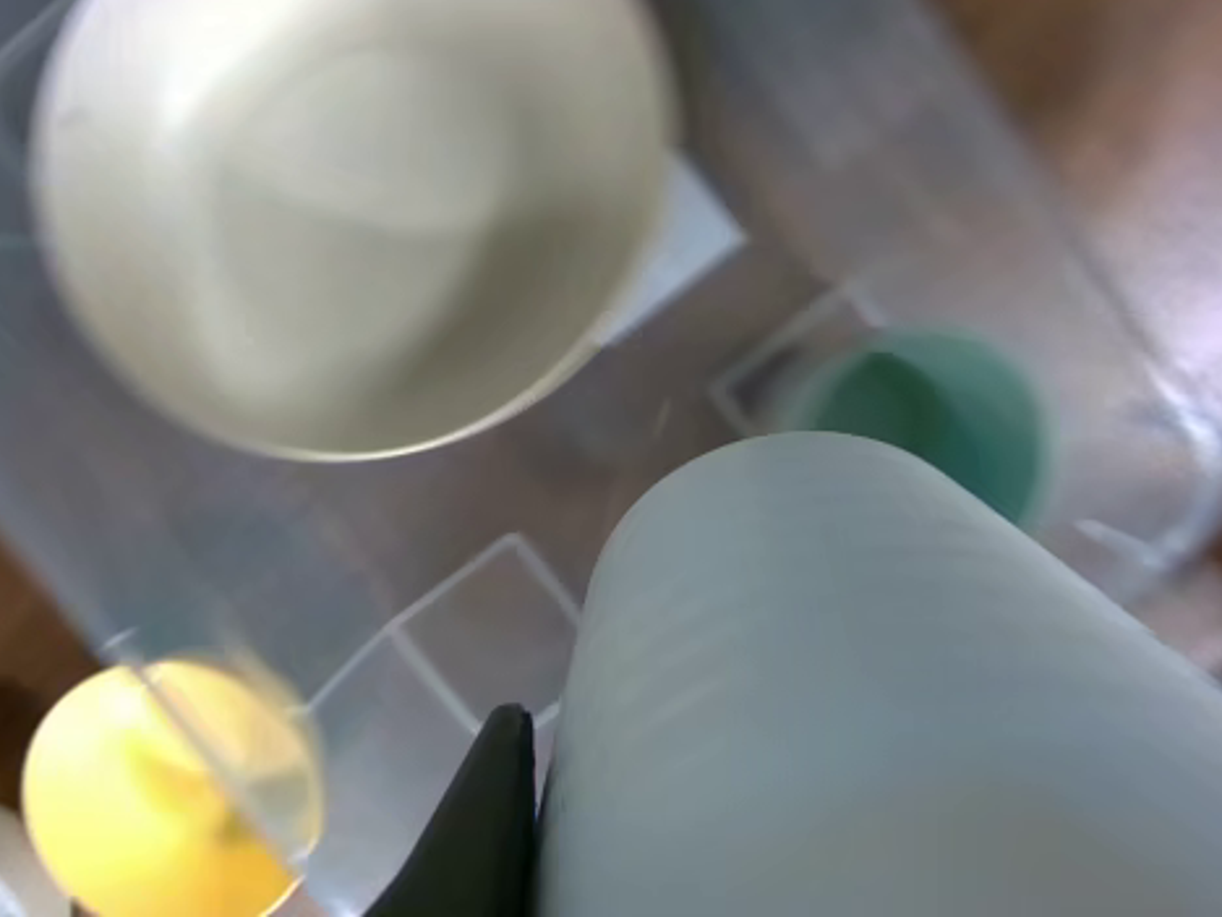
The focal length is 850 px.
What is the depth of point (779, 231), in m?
0.35
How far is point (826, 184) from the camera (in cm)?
34.4
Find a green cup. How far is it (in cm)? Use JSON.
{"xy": [928, 393], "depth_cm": 29.7}
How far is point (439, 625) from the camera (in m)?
0.37
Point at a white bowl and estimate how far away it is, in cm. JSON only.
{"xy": [353, 155], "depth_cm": 31.9}
